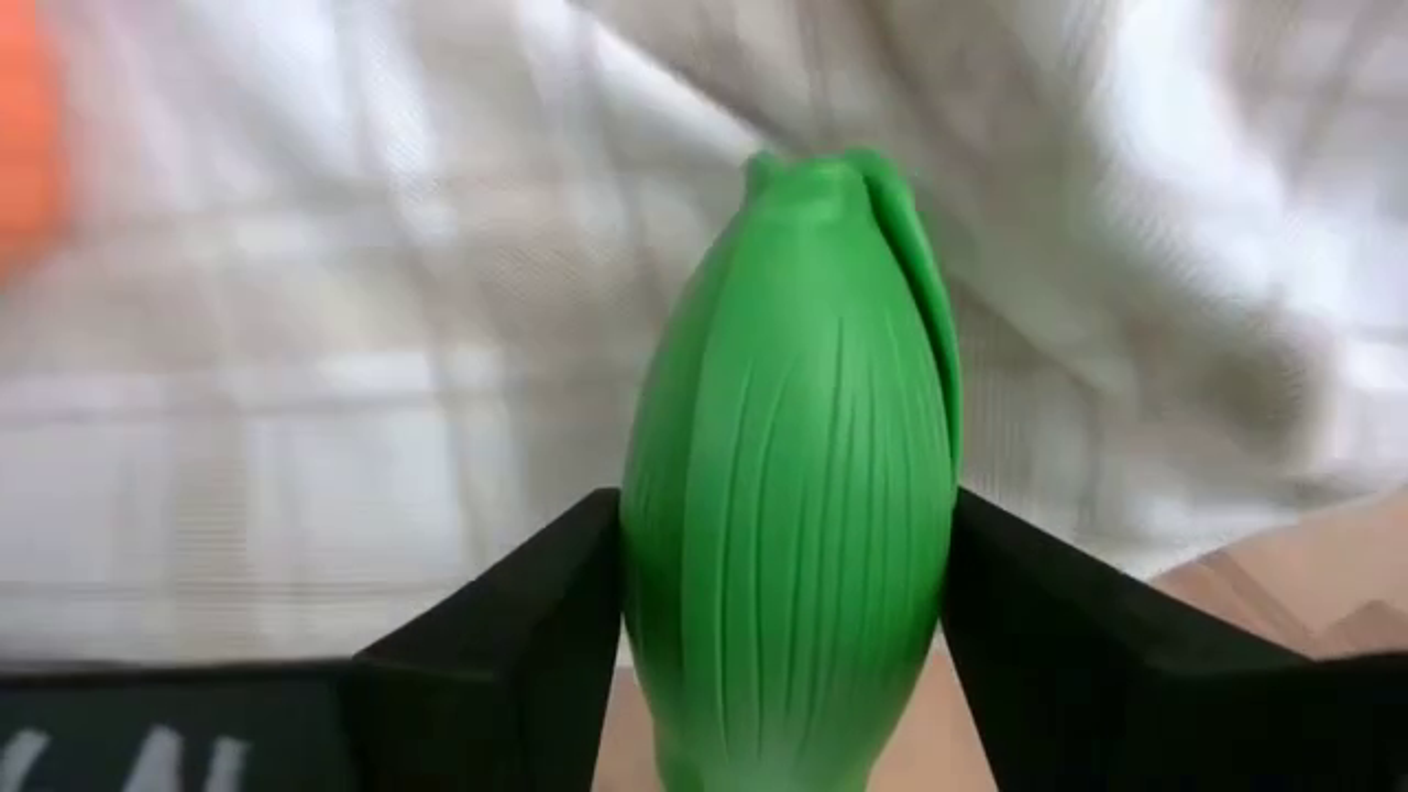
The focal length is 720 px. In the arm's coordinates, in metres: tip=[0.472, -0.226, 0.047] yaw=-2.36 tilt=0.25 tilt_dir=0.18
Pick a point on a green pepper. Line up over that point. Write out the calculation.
Green pepper: pixel (793, 463)
Spot straight below the gripper: (788, 521)
Offset right in the image: about 0.003 m
Offset up in the image: about 0.019 m
Image right, in the arm's axes = (cos(yaw), sin(yaw)) = (cos(-2.36), sin(-2.36)) = (-0.710, -0.704)
Image up, in the arm's axes = (-sin(yaw), cos(yaw)) = (0.704, -0.710)
Move = offset right * image right + offset up * image up = 0.003 * (-0.710, -0.704) + 0.019 * (0.704, -0.710) = (0.011, -0.016) m
Target = tip + move = (0.472, -0.226) + (0.011, -0.016) = (0.483, -0.242) m
Distance to move = sqrt(0.011^2 + (-0.016)^2) = 0.019 m
Lined up to begin with (within 0.02 m)? 0.019 < 0.02, so yes
